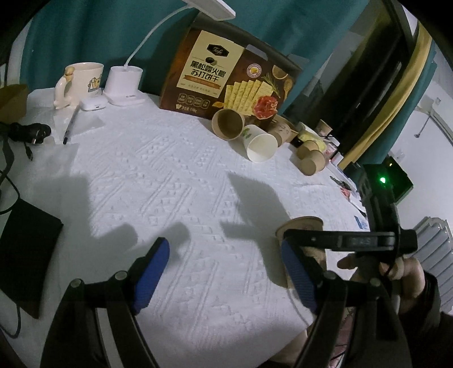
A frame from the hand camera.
Q1. Jaw opening for the cup at (260, 145)?
A1. Around 8.5 centimetres

Q2. What's the camera depth reading for the cup at (260, 145)?
A2. Around 36.3 centimetres

Q3. dist the lamp at (121, 91) to the cup at (260, 145)?
A3. Around 34.9 centimetres

Q4. Compute the depth of the lamp at (121, 91) in camera coordinates.
A4. Around 30.2 centimetres

